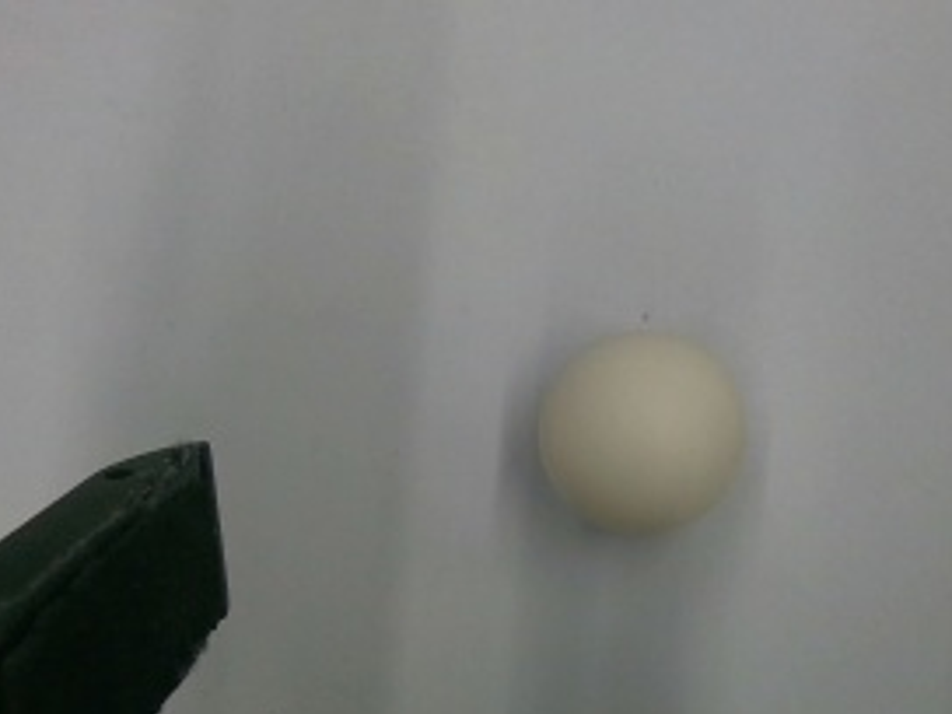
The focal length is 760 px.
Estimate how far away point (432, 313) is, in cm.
18.2
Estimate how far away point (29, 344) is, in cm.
19.7
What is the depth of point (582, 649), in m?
0.175
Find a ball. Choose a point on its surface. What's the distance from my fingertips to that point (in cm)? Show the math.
Where the fingertips would meet: at (589, 470), depth ≈ 11.4 cm
Ball: at (642, 432), depth ≈ 13.6 cm
Ahead = object depth - fingertip depth = 13.6 - 11.4 = 2.2 cm
Right of the fingertips ≈ 1.1 cm
Down from the fingertips ≈ -0.5 cm
Total distance = √(ahead² + right² + down²) = √(2.2² + 1.1² + (-0.5)²) = 2.5 cm
